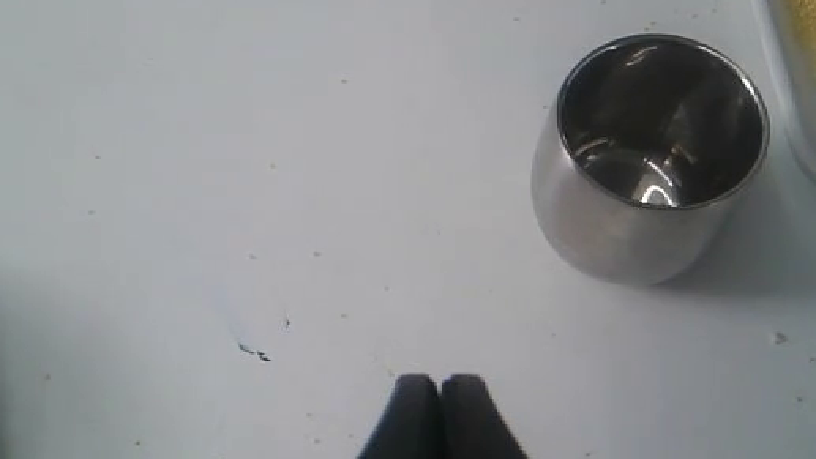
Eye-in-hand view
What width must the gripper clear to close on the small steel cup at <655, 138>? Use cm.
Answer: It measures about 6.5 cm.
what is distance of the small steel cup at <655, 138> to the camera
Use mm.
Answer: It's 303 mm away.
